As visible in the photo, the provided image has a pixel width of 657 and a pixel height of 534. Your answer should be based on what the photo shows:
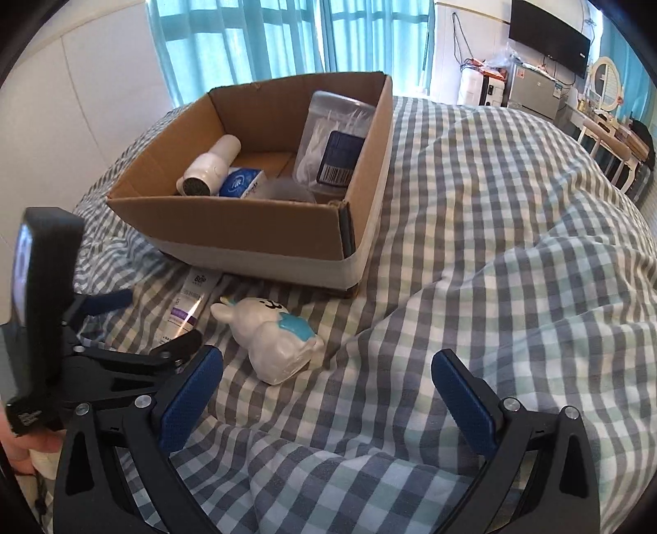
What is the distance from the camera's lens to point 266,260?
0.535 feet

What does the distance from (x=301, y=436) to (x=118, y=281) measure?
237 millimetres

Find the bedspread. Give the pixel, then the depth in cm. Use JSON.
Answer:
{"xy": [492, 246], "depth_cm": 17.1}

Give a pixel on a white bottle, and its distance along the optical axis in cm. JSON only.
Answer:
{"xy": [209, 164], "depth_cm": 21.6}

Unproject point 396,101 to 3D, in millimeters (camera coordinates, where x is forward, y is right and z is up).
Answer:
(349, 115, 300)

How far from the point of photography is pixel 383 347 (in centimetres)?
14.7

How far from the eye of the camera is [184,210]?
0.130 meters

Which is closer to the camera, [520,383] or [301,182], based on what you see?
[520,383]

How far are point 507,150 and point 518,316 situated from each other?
19.1cm

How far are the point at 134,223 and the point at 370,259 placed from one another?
0.205 m

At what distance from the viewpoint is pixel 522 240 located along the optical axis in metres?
0.159

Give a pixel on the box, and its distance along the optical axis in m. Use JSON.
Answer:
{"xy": [255, 229], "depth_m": 0.131}

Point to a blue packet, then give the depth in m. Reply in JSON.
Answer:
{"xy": [242, 182], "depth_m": 0.241}

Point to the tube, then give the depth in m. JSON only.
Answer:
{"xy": [189, 306], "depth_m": 0.200}

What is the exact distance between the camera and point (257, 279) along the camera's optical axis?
218 millimetres

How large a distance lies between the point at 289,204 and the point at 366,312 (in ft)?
0.358

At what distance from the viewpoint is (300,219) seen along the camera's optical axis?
0.115 m

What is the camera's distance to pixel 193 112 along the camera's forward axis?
21.3 centimetres

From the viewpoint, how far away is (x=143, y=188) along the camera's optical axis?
0.188 meters

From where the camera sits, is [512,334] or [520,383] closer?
[520,383]

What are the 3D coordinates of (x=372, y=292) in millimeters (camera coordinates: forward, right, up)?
(192, 33, -12)

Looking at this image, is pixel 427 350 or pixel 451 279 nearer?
pixel 427 350
